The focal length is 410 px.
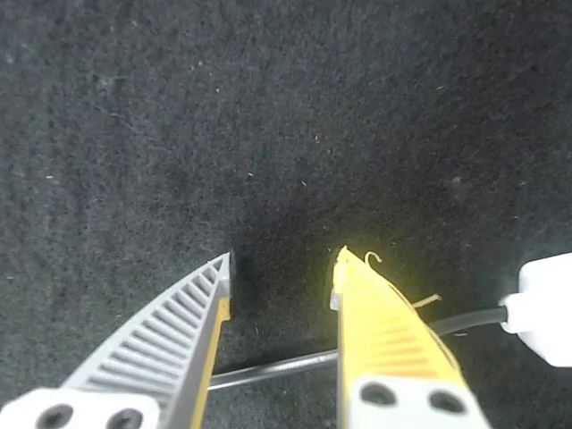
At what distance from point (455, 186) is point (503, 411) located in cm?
8.1

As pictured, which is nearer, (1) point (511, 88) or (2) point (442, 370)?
(2) point (442, 370)

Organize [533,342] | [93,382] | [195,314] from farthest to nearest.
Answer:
[533,342]
[195,314]
[93,382]

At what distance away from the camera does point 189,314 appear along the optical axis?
9.8 centimetres

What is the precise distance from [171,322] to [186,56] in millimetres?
72

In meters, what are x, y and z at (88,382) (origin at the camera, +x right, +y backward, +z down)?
(-0.036, -0.079, 0.034)

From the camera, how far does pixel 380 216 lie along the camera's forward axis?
0.406 ft

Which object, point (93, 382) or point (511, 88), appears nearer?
point (93, 382)

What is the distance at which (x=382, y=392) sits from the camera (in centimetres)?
7.4

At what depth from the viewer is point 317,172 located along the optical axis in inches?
4.76

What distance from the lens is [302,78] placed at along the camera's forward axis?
0.12 meters

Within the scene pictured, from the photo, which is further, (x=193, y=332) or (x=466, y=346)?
(x=466, y=346)

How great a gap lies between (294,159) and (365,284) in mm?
41

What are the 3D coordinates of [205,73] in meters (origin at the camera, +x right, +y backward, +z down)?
(-0.020, -0.115, -0.038)

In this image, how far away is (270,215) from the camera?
123 millimetres

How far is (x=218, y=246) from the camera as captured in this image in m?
0.12

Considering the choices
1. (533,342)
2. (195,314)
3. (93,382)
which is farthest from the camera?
(533,342)

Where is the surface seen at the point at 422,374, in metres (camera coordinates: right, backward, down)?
(0.028, -0.079, 0.032)

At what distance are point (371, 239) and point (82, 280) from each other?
3.54 inches

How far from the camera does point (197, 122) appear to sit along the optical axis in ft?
0.39

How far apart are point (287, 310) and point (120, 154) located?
0.07m

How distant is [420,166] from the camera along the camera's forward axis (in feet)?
0.40

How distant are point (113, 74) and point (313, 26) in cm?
5.8
